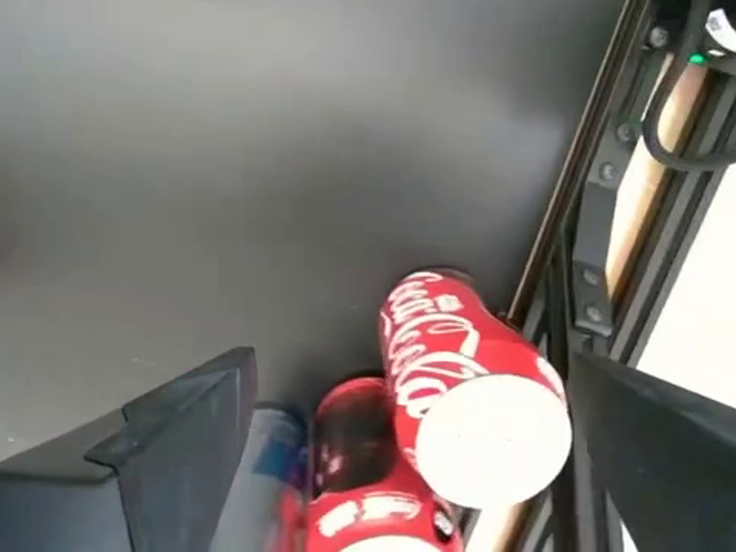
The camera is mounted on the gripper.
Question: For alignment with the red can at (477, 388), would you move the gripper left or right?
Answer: right

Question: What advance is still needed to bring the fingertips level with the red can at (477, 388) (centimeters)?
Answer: 5.0 cm

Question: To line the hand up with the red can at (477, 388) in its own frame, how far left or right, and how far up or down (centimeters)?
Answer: right 2.7 cm, then down 3.8 cm

